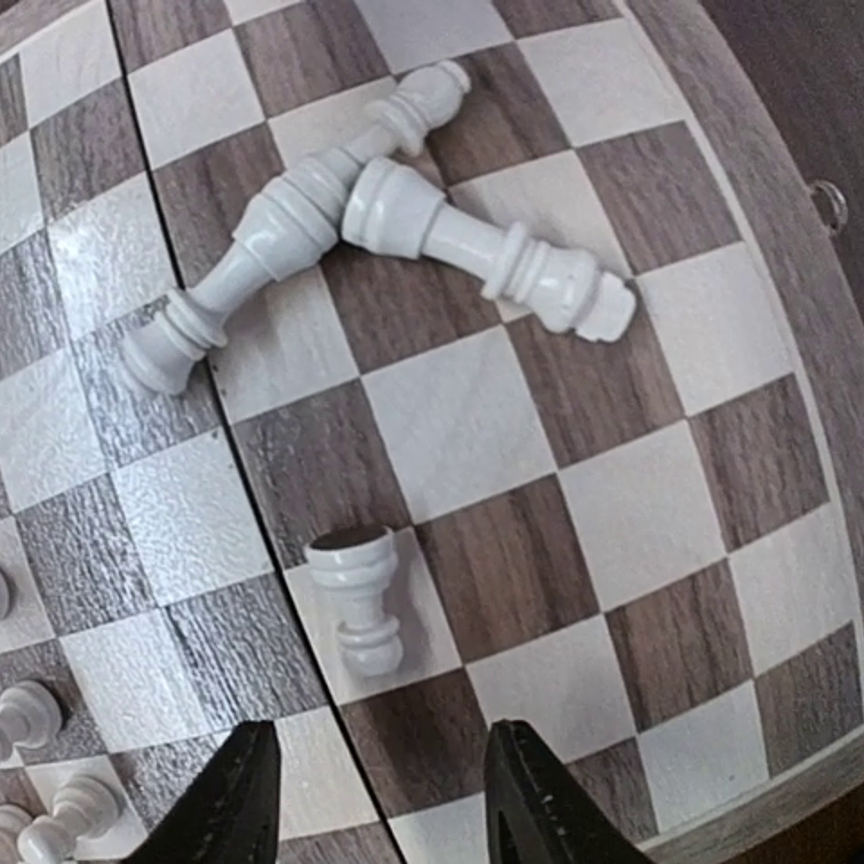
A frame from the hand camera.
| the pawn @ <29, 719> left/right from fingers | 3 inches to the left. |
